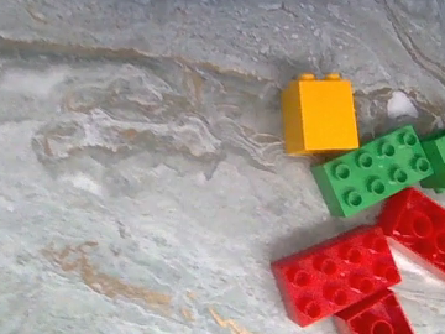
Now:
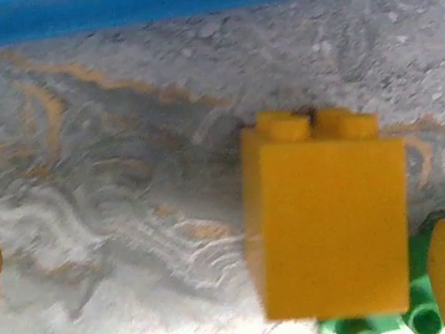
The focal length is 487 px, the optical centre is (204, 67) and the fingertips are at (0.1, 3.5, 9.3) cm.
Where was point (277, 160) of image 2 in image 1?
[305, 87]
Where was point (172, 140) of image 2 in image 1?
[250, 97]
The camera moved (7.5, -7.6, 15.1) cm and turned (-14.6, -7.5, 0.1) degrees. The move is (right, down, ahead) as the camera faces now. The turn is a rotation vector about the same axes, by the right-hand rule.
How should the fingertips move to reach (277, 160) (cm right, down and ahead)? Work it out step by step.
In image 1: (305, 87)
Lens distortion: small
With the camera's turn undone = (305, 87) rotated by (14.6, 7.5, -0.1) degrees = (377, -41)
Disparity in y = -41 - 160 = -201 px
Pixels from centre = -41 - 67 = -108 px
Depth = (focal length * move down - pixels from centre * move ahead) / disparity = (487 * (-7.6) - (-108) * 15.1) / (-201) = (-3701.2 - (-1630.8)) / (-201) = -2070.4 / (-201) = 10.3 cm
Right of the camera = (x - centre x) * depth / focal length = (277 - 204) * 10.3 / 487 = 1.5 cm
Down from the camera = (y - centre y) * depth / focal length = (160 - 67) * 10.3 / 487 = 2.0 cm
From the fingertips = (right, down, depth) - fingertips = (1.5, 2.0, 10.3) - (0.1, 3.5, 9.3) = (1.4, -1.5, 1.0) cm
Between the fingers? no
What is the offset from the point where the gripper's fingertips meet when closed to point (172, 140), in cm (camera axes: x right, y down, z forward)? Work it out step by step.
In image 1: (250, 97)
Lens distortion: small
With the camera's turn undone = (250, 97) rotated by (14.6, 7.5, -0.1) degrees = (317, -29)
Disparity in y = -29 - 140 = -169 px
Pixels from centre = -29 - 67 = -96 px
Depth = (focal length * move down - pixels from centre * move ahead) / disparity = (487 * (-7.6) - (-96) * 15.1) / (-169) = (-3701.2 - (-1449.6)) / (-169) = -2251.6 / (-169) = 13.3 cm
Right of the camera = (x - centre x) * depth / focal length = (172 - 204) * 13.3 / 487 = -0.9 cm
Down from the camera = (y - centre y) * depth / focal length = (140 - 67) * 13.3 / 487 = 2.0 cm
From the fingertips = (right, down, depth) - fingertips = (-0.9, 2.0, 13.3) - (0.1, 3.5, 9.3) = (-1.0, -1.5, 4.0) cm
Between the fingers? no
